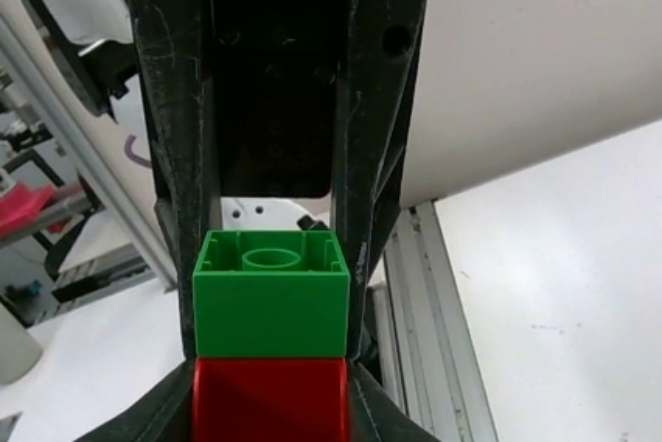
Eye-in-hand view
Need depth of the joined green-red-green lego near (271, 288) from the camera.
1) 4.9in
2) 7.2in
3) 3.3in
1
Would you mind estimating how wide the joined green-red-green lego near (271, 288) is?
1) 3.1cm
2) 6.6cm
1
